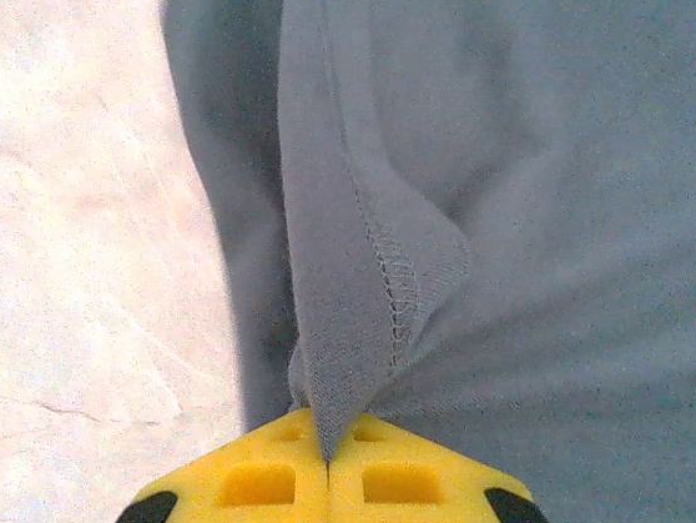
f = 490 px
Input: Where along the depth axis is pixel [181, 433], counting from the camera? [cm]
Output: Around 18.7 cm.
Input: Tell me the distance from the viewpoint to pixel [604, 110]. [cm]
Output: Around 20.2 cm.
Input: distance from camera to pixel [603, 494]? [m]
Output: Around 0.191 m.
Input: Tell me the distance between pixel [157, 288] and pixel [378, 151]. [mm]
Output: Around 103 mm.
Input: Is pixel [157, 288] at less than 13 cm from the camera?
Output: No.
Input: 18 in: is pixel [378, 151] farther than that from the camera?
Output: No.
